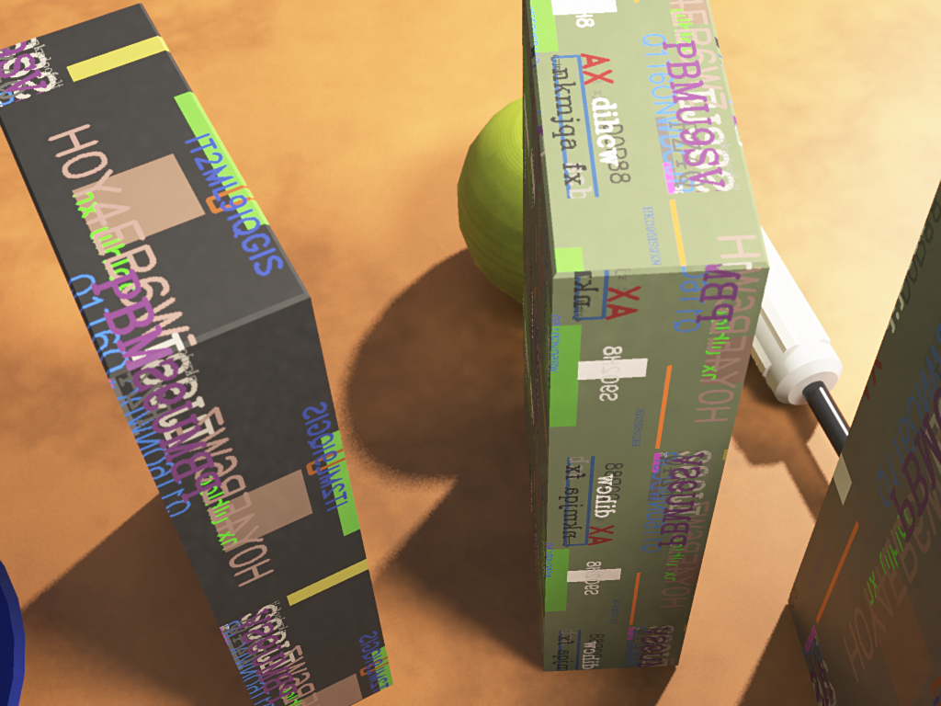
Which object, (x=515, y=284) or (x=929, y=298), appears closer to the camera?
(x=929, y=298)

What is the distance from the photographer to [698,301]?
23.9cm

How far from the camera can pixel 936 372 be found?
255mm

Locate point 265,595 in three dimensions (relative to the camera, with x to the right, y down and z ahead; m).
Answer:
(-0.048, 0.057, 0.301)

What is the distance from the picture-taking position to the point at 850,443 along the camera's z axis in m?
0.311

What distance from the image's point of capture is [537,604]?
388 millimetres

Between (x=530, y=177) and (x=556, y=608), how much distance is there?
0.381ft

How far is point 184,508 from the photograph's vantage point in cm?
26.0

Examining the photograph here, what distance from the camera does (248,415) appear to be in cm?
24.8

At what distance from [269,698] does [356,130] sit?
0.817 ft

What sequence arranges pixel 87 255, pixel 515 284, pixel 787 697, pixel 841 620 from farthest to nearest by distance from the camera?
pixel 515 284
pixel 787 697
pixel 841 620
pixel 87 255

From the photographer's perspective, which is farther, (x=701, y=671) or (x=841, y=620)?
(x=701, y=671)

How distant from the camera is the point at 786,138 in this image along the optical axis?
1.648ft

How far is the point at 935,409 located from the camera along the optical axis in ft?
0.845

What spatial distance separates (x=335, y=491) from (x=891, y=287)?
25.5cm

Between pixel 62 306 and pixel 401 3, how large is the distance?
20.3 cm

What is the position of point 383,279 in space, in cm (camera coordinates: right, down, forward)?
(-3.1, -2.6, 46.6)
